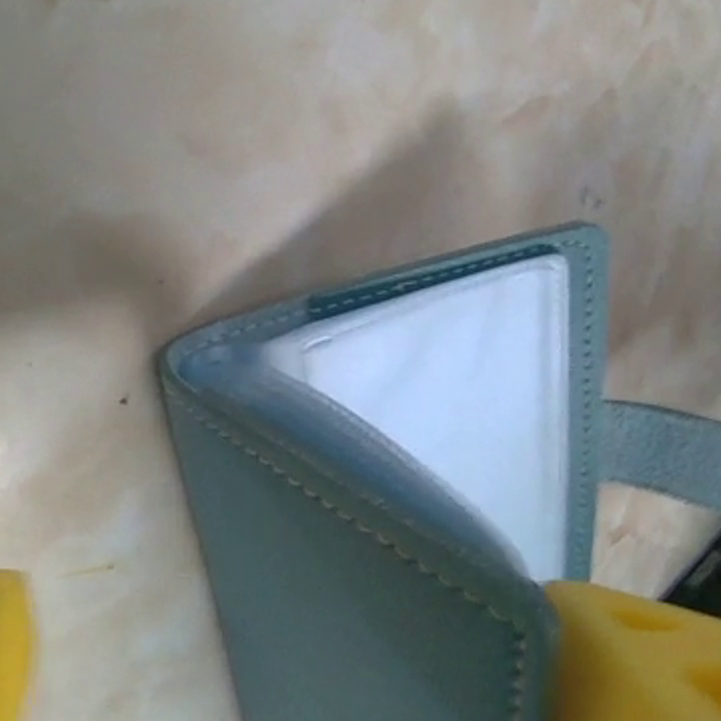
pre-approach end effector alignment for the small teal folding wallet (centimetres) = right by 1; up by 0
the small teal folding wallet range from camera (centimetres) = 10
